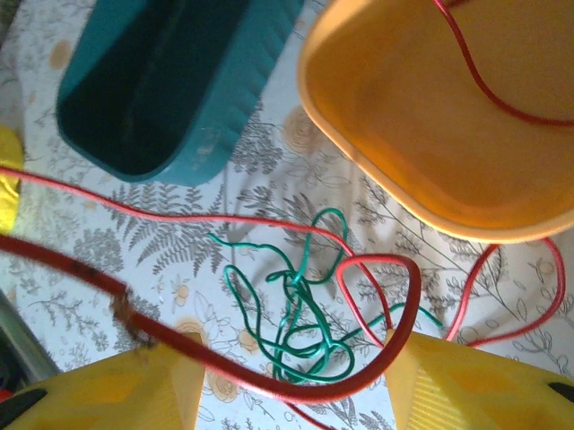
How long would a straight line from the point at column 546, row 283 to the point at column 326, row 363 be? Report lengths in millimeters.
Around 129 mm, point to point.
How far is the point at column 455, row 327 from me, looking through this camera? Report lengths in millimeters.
200 mm or so.
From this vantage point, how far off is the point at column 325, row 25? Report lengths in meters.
0.196 m or so.
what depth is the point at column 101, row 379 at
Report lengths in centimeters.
That's 7.0 cm.
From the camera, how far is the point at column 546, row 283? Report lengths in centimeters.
It's 18.6 cm away.
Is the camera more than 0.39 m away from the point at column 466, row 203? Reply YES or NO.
NO
